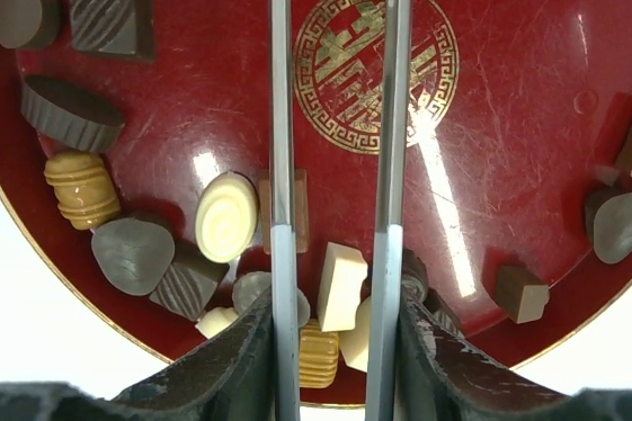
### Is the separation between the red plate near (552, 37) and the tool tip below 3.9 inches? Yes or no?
no

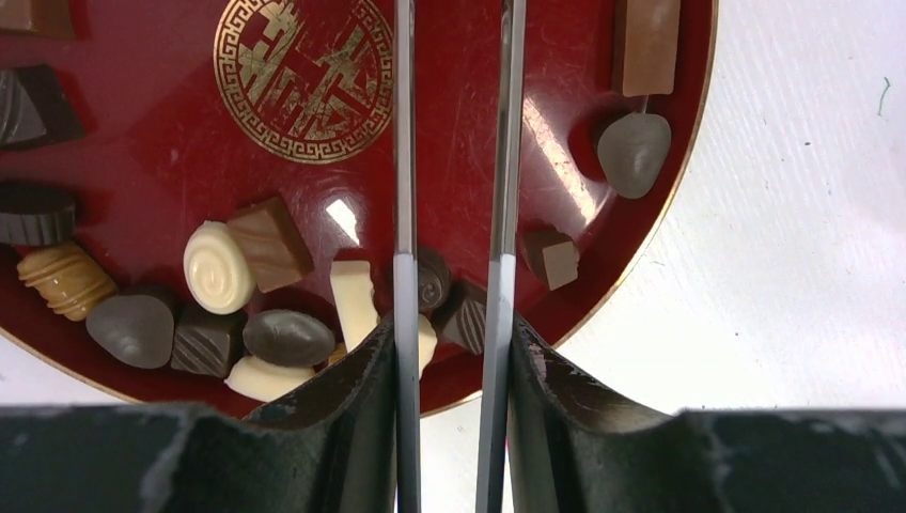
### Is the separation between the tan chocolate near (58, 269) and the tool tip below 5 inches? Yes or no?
no

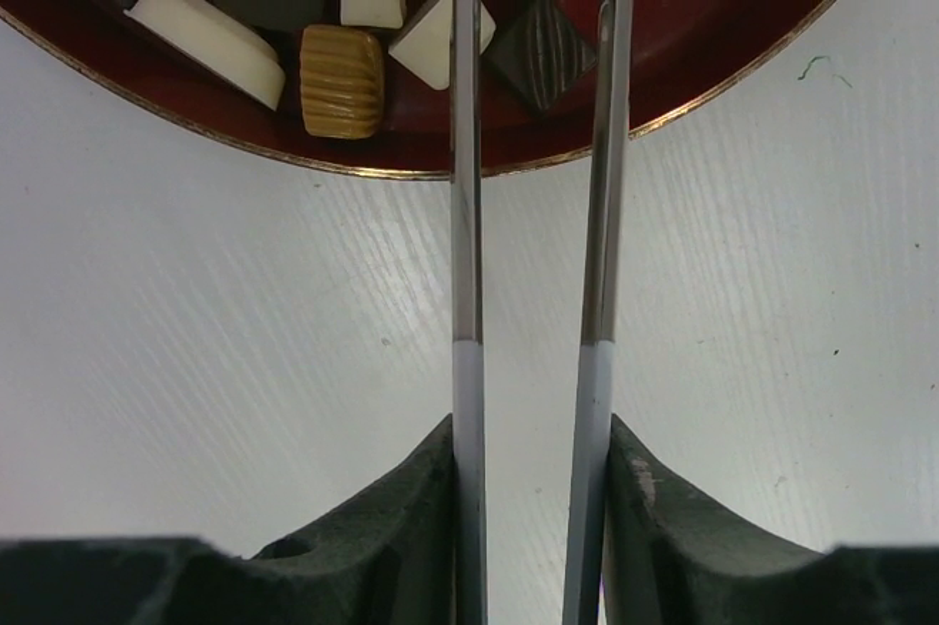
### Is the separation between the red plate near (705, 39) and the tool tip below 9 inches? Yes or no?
yes

